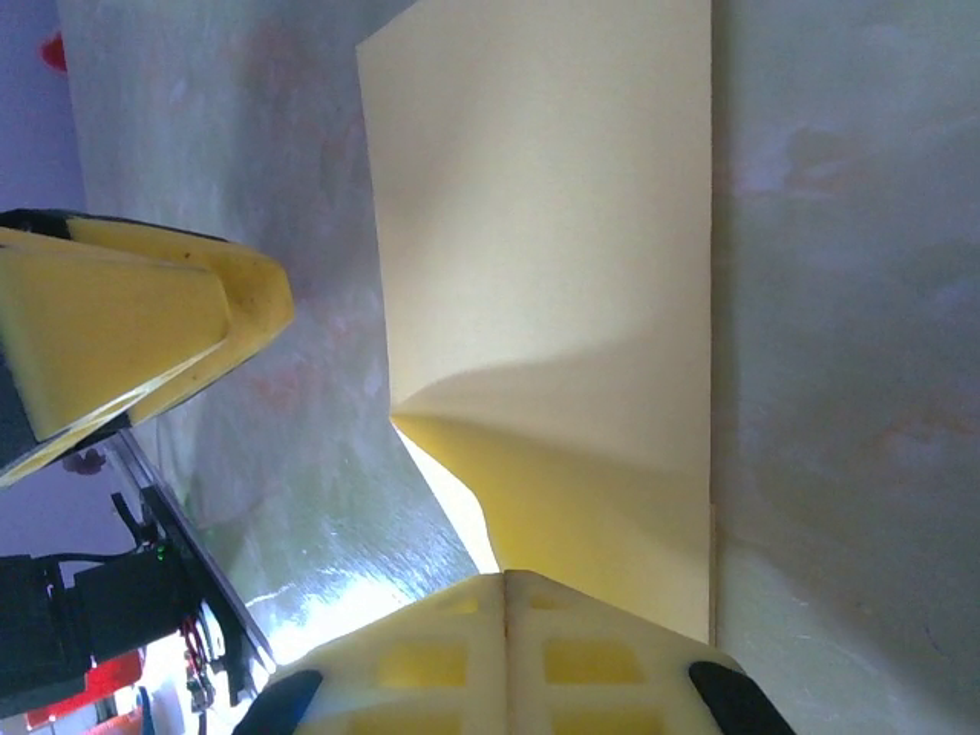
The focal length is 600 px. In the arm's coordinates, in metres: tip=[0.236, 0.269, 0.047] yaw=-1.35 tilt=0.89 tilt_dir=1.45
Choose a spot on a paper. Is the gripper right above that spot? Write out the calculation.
Paper: pixel (539, 130)
Spot straight below the gripper: (641, 534)
Gap right in the picture ~ -0.023 m
Gap up in the picture ~ 0.078 m
Picture right, in the arm's axes = (cos(yaw), sin(yaw)) = (cos(-1.35), sin(-1.35)) = (0.219, -0.976)
Picture up, in the arm's axes = (-sin(yaw), cos(yaw)) = (0.976, 0.219)
Move = gap right * picture right + gap up * picture up = -0.023 * (0.219, -0.976) + 0.078 * (0.976, 0.219) = (0.071, 0.040) m
Target = tip + move = (0.236, 0.269) + (0.071, 0.040) = (0.307, 0.309) m
Distance to move = sqrt(0.071**2 + 0.040**2) = 0.081 m
Lined up (within 0.02 m)? 0.081 >= 0.02, so no
